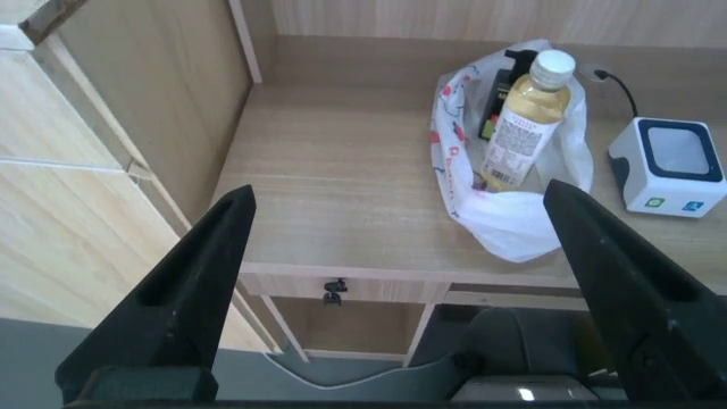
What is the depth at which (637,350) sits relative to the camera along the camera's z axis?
8.6cm

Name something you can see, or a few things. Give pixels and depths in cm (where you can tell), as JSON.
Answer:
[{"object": "dark pump bottle", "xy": [495, 97]}, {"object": "white plastic shopping bag", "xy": [512, 216], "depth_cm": 38.6}, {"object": "yellow drink bottle", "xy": [525, 119], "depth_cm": 40.4}, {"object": "white barcode scanner", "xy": [670, 165], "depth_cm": 44.1}]

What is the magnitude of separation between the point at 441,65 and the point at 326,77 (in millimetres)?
196

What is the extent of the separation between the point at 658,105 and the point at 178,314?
0.740 m

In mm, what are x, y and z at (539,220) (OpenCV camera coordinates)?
(186, 6, 388)

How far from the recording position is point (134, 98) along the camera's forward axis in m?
0.362

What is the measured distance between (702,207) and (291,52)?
631mm

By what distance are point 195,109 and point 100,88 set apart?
6.01 inches

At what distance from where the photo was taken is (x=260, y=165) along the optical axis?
1.691 ft

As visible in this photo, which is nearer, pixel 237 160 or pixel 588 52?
pixel 237 160

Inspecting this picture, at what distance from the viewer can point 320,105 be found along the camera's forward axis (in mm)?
583

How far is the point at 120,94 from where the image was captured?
0.344 metres

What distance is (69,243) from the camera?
1.758 feet

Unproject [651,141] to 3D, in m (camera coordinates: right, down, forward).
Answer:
(0.358, -0.090, 0.457)

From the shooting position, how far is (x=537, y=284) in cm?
43.6

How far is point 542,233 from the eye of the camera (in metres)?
0.399

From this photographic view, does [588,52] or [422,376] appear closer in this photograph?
[588,52]

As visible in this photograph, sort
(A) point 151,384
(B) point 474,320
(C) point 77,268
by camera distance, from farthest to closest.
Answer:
(B) point 474,320
(C) point 77,268
(A) point 151,384
